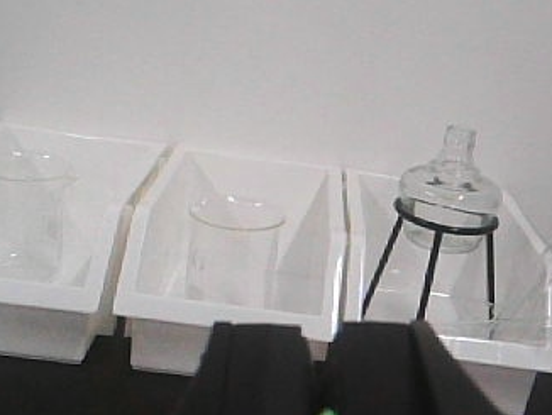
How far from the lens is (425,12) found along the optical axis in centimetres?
72.4

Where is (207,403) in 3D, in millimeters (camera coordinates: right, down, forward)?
(-8, 23, 99)

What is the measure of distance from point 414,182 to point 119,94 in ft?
0.96

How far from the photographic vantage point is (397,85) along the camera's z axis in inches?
29.39

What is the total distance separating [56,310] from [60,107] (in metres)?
0.26

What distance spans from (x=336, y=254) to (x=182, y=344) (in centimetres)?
12.5

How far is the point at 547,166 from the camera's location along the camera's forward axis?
0.76 metres

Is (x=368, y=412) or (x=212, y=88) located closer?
(x=368, y=412)

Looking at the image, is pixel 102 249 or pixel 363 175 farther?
pixel 363 175

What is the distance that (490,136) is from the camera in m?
0.76

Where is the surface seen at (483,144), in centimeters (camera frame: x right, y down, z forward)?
(19.1, -5.8, 76.1)

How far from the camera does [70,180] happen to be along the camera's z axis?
0.76 metres

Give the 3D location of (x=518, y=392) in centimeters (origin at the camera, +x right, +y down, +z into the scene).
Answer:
(17.2, 13.0, 59.4)

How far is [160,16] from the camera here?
73.7cm

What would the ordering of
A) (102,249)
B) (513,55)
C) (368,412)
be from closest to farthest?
(368,412)
(102,249)
(513,55)

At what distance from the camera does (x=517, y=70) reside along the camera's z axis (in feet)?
2.41

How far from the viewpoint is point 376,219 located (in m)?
0.74

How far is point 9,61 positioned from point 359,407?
718 mm

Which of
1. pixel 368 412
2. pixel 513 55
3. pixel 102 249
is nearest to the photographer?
pixel 368 412

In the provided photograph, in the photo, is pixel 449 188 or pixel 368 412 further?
pixel 449 188

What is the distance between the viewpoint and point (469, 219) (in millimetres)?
608

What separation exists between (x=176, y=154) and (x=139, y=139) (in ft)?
0.16
